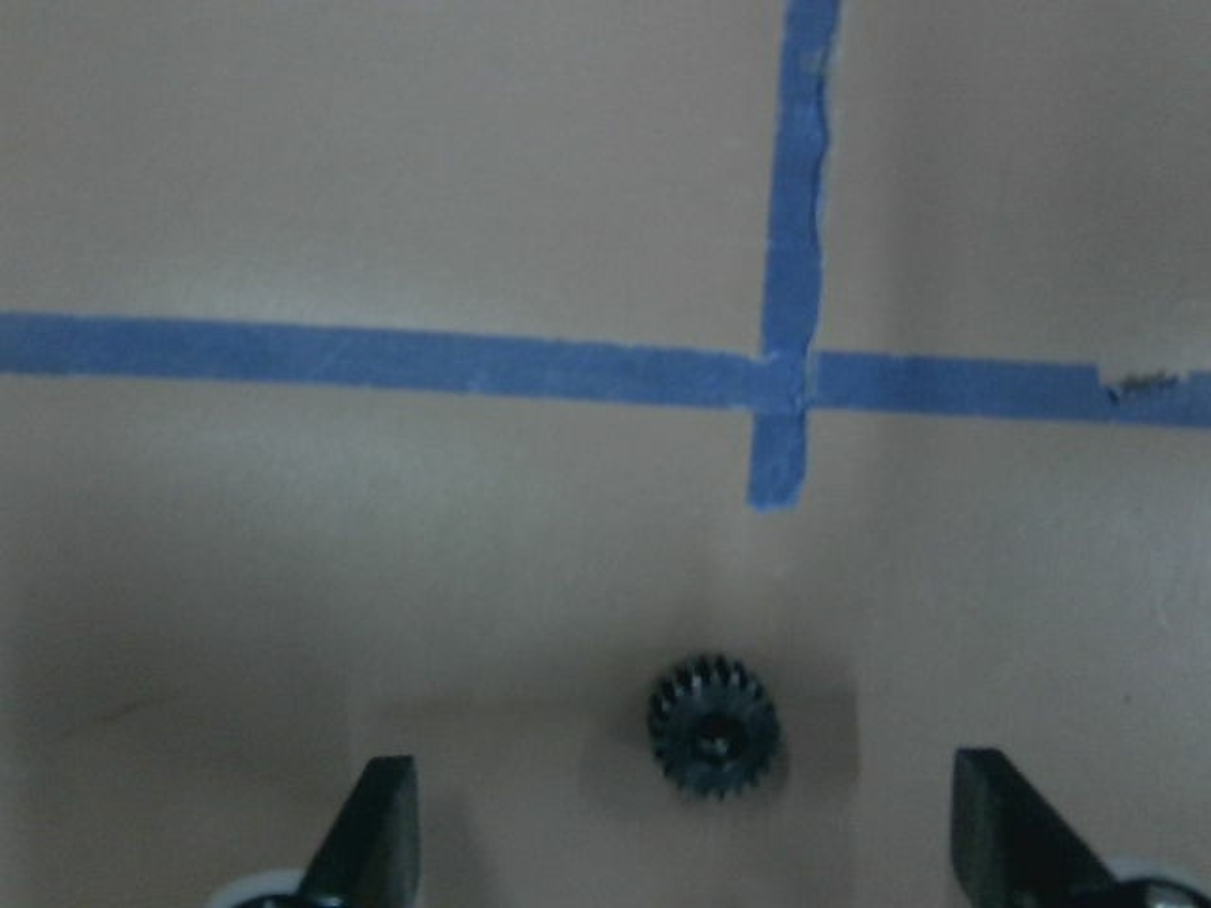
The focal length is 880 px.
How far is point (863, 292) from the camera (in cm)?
15.1
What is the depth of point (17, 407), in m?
0.15
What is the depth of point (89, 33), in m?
0.14
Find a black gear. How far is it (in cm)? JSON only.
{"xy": [712, 719], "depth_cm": 15.2}
